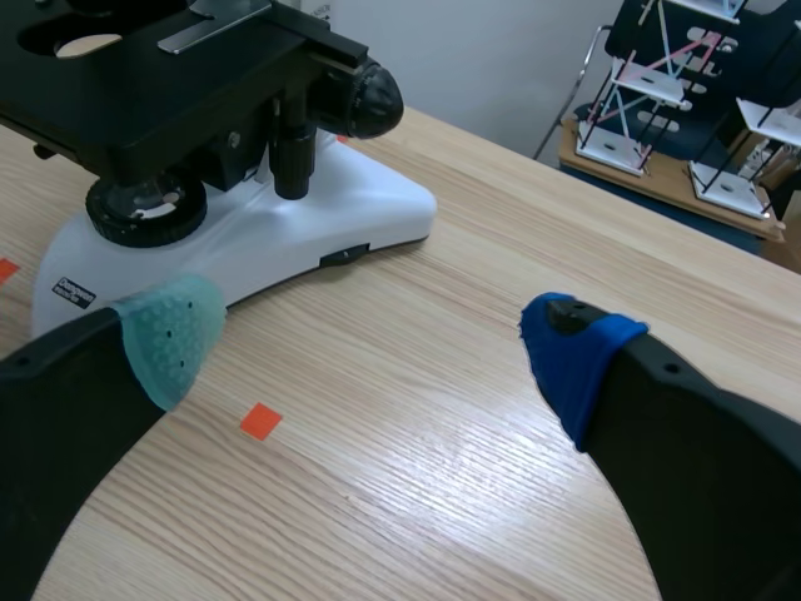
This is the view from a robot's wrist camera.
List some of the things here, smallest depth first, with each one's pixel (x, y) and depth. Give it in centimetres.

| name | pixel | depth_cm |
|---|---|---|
| black and white microscope | [208, 130] | 19.5 |
| orange square sticker | [260, 421] | 30.4 |
| orange square sticker | [8, 268] | 33.6 |
| white shelf model | [656, 84] | 101.8 |
| dark blue chair | [757, 56] | 106.4 |
| white shelf model | [730, 190] | 110.0 |
| white shelf model | [620, 152] | 111.9 |

